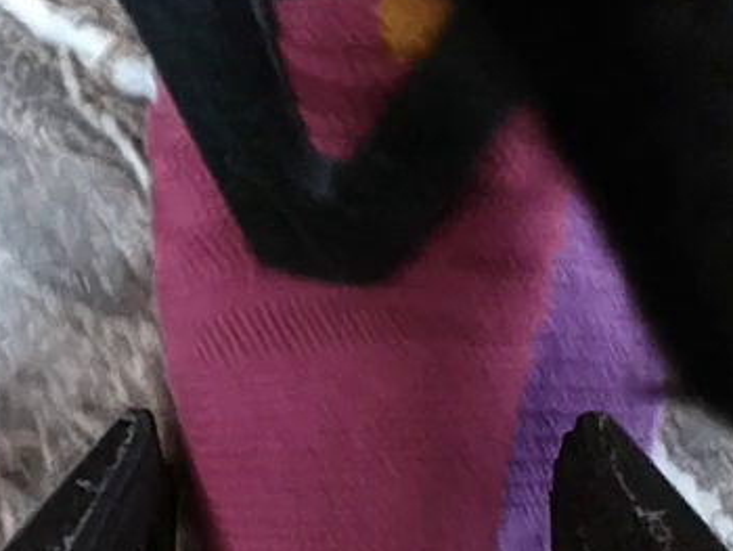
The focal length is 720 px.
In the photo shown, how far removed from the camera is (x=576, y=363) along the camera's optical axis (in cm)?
11.6

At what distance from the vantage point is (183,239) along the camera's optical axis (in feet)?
0.290

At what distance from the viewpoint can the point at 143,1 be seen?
0.058m

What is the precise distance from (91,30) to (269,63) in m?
0.043

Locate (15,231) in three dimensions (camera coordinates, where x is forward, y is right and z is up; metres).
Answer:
(0.092, -0.049, 0.005)

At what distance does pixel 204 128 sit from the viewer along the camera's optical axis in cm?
7.0

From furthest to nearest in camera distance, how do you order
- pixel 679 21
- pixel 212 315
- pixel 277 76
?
1. pixel 679 21
2. pixel 212 315
3. pixel 277 76

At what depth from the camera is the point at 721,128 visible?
4.98 inches

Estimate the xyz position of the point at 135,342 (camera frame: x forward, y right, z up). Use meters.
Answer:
(0.099, -0.033, -0.010)

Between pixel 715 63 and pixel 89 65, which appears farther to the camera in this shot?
pixel 715 63

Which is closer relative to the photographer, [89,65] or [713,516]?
[89,65]

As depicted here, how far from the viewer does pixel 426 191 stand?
0.073 meters

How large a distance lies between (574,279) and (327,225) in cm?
5.3

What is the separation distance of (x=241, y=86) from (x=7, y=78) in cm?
4.5

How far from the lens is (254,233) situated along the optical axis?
8.0 cm

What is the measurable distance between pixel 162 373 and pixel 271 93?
5.1cm

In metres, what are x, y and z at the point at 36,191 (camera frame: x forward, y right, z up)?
(0.092, -0.046, 0.011)

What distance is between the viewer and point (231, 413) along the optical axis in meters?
0.088

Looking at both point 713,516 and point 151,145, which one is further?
point 713,516

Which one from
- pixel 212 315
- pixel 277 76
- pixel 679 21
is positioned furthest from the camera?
pixel 679 21

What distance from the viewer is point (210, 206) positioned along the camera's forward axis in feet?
0.280

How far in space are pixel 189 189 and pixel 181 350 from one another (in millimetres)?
21
